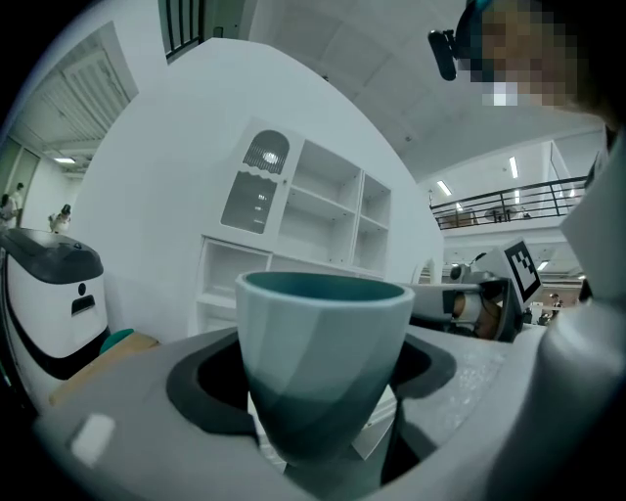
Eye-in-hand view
What is the depth value of point 389,156?
It's roughly 1.294 m from the lens.

Measure the straight-line distance from the cup at 322,351 to point 438,252.
About 2.292 m, straight-line.

Along the viewing direction, how far away is the cup at 322,351?
Roughly 0.045 m.

So how far away from us is point 427,264 in this picture?
Depth: 1.470 m.

